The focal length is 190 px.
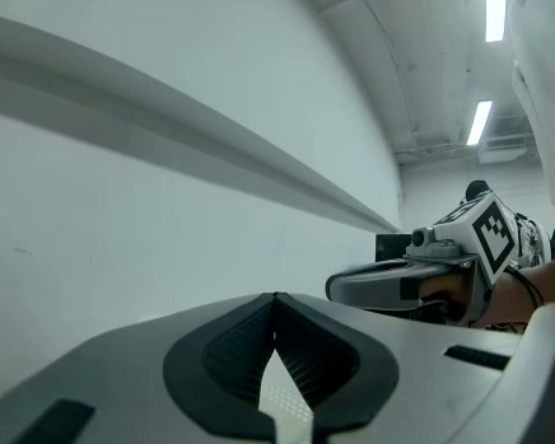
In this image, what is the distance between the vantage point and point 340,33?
1322mm

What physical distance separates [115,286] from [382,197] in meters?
2.299

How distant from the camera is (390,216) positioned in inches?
94.16

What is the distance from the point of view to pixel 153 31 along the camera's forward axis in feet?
0.909

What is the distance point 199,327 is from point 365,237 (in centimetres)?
206.3

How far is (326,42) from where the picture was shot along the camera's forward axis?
3.617 ft

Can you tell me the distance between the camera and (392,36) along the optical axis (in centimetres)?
131.5

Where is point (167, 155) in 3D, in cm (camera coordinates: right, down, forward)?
(-32.0, -18.5, 48.9)

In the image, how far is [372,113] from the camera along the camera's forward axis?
2.051 metres

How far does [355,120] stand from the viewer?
1416 millimetres

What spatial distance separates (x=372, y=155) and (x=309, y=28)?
1298mm

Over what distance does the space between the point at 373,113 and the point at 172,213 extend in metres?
2.635

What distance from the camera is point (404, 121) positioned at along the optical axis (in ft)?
8.189

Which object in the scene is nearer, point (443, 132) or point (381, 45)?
point (381, 45)

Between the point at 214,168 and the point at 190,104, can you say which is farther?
the point at 214,168

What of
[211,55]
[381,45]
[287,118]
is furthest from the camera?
[381,45]

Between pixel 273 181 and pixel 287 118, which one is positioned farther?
pixel 273 181

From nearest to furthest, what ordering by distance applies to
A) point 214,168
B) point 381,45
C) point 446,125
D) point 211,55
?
point 211,55
point 214,168
point 381,45
point 446,125

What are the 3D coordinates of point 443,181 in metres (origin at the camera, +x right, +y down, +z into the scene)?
(3.603, -0.766, 3.360)

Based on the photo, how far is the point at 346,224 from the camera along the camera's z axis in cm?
150.4

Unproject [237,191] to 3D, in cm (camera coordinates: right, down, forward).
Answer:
(-14.8, -11.1, 69.1)

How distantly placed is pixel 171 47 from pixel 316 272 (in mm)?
1197

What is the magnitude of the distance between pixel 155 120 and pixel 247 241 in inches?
20.35
